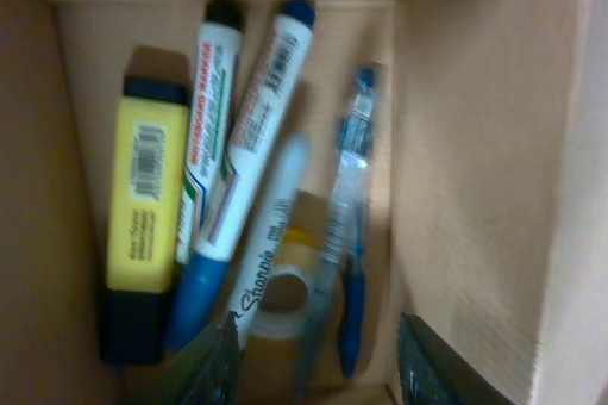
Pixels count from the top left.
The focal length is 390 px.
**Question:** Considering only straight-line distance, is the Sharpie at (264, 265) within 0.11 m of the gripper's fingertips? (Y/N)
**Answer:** Y

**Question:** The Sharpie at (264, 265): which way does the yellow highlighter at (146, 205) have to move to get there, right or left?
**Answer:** right

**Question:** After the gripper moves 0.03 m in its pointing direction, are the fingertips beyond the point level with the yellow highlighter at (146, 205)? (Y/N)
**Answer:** N

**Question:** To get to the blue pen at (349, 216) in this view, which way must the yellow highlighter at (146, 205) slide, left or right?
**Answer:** right

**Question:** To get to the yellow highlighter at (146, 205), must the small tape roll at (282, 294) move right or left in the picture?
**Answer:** left

